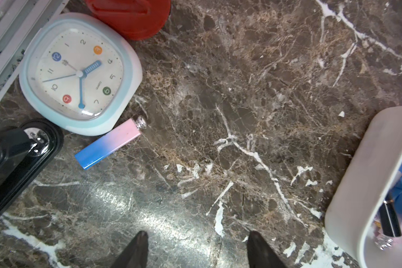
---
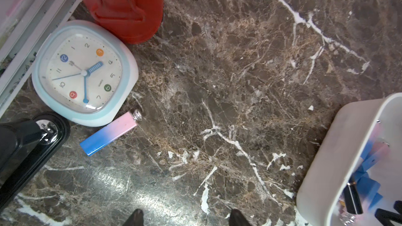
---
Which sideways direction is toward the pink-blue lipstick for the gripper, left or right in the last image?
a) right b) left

b

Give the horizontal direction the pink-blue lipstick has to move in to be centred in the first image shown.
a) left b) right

b

